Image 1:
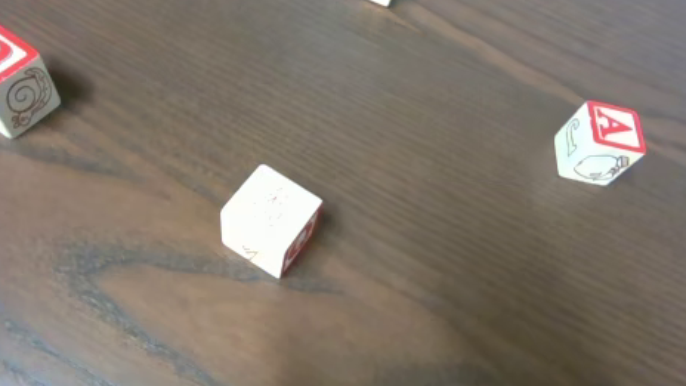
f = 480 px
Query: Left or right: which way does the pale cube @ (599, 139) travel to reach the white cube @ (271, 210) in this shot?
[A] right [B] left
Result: B
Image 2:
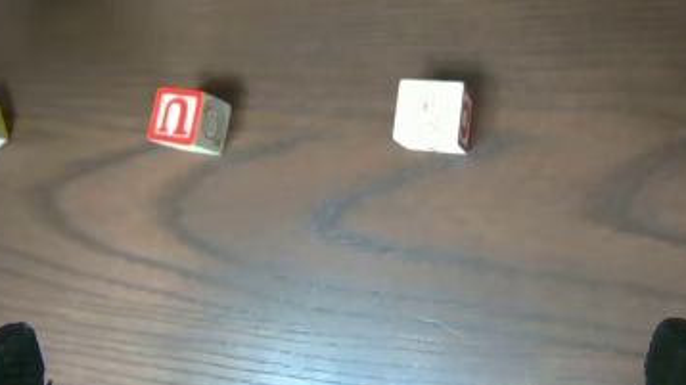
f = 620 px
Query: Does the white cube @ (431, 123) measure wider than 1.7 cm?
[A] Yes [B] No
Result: A
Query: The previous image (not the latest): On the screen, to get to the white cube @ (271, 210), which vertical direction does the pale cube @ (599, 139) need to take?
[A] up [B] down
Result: B
